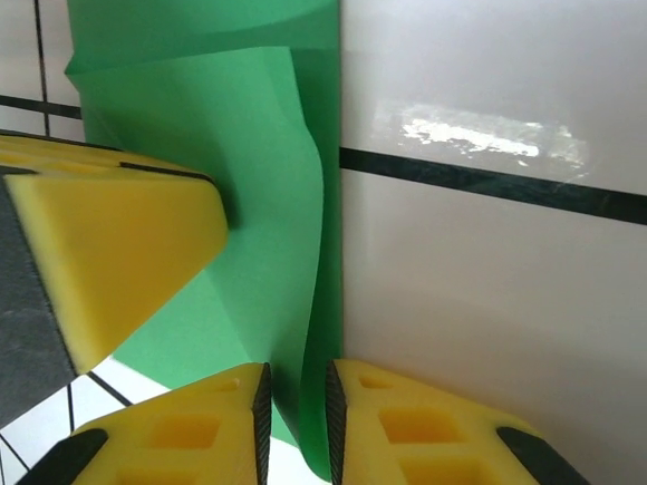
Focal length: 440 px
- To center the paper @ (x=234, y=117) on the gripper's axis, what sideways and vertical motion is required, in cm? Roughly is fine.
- left by 1 cm / up by 5 cm
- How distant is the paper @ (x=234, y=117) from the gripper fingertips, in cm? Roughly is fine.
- 6 cm
